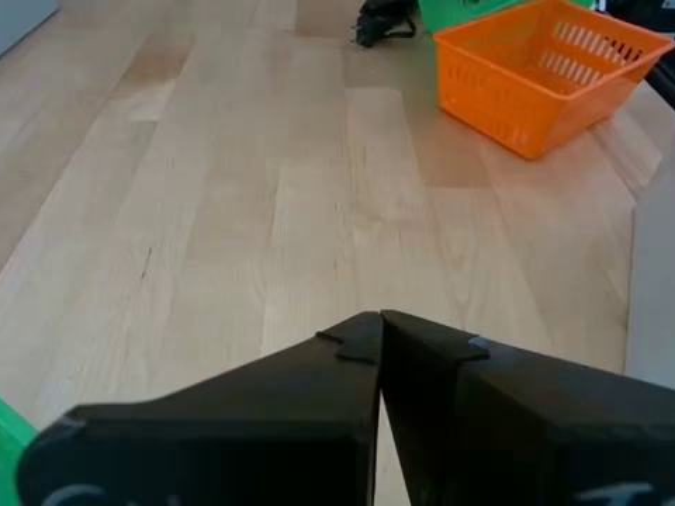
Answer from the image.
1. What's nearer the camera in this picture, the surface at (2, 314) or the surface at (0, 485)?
That's the surface at (0, 485).
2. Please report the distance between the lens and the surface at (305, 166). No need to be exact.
Roughly 12 inches from the viewpoint.
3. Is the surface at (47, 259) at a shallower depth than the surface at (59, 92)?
Yes.
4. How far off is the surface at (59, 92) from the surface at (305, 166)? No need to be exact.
That's roughly 9 inches.
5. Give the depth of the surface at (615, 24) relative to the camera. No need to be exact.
About 14 inches.
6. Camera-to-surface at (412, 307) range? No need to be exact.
I'd say 9 inches.
